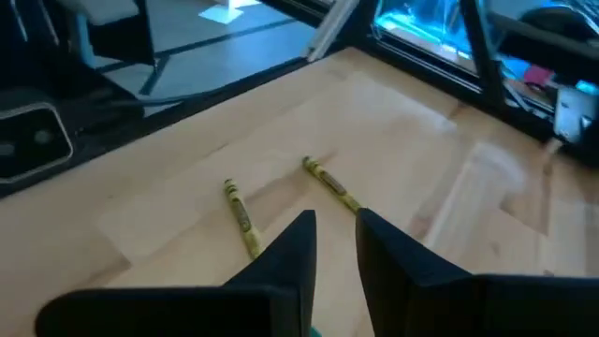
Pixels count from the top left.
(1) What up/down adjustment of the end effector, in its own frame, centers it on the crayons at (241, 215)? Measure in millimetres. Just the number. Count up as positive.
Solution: -48
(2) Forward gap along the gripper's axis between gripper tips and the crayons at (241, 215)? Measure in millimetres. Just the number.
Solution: 91
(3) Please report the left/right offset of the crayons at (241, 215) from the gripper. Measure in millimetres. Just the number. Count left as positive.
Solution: 54
